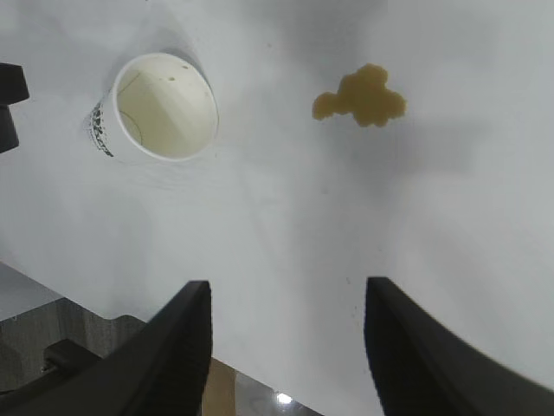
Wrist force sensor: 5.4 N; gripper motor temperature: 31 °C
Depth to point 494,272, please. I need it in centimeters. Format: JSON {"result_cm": 26.6}
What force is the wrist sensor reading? 5.4 N
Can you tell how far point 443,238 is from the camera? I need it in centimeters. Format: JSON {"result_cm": 28.0}
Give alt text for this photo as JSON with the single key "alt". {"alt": "A white cup and a brown spill on a pale tabletop, with dark gripper fingers at the bottom edge"}
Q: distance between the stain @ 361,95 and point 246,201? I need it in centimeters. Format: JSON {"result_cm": 12.5}
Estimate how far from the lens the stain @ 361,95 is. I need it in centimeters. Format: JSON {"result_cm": 29.6}
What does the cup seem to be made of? Paper or thin card
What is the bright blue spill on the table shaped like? The spill is brown, not blue, and it is an irregular blob with rounded, lobed edges.
